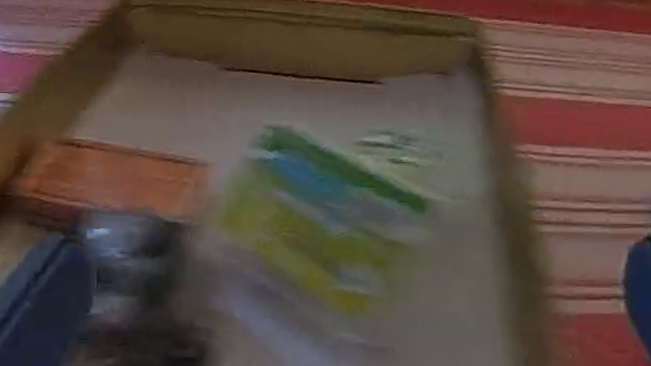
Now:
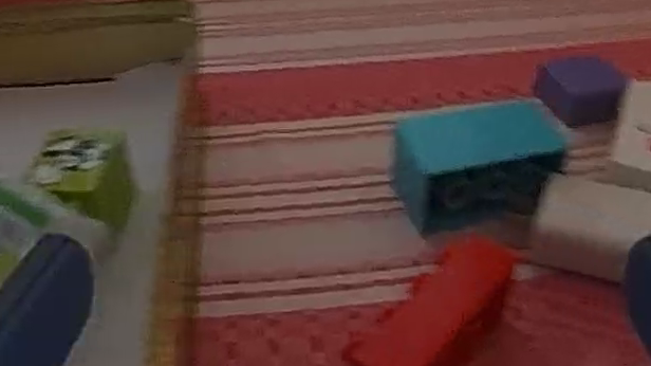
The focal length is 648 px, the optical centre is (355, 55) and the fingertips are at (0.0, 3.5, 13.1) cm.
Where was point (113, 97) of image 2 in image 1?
[385, 100]
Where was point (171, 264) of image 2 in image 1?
[534, 264]
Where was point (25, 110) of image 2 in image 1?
[292, 99]
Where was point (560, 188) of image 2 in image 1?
out of view
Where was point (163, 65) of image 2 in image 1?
[434, 77]
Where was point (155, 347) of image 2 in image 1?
[533, 337]
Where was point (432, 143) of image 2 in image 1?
out of view
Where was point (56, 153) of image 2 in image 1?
[373, 145]
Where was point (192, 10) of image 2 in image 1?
[477, 31]
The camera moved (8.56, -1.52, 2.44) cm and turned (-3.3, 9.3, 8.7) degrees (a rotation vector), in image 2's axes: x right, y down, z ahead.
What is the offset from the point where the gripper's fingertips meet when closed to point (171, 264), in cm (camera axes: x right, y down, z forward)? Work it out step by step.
Same point in image 1: (534, 264)
Lens distortion: too large to triangulate
Depth ≈ 17.3 cm
Right of the camera ≈ -5.3 cm
Down from the camera ≈ 6.0 cm
Offset = (right, down, depth) − fingertips = (-5.3, 6.0, 17.3) − (0.0, 3.5, 13.1) = (-5.3, 2.5, 4.2) cm
Is that point where the fingertips would close? no
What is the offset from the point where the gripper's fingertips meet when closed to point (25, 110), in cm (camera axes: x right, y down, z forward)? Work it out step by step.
Same point in image 1: (292, 99)
Lens distortion: too large to triangulate
Depth ≈ 30.2 cm
Right of the camera ≈ -17.0 cm
Down from the camera ≈ 2.9 cm
Offset = (right, down, depth) − fingertips = (-17.0, 2.9, 30.2) − (0.0, 3.5, 13.1) = (-17.0, -0.6, 17.1) cm
Is that point where the fingertips would close? no
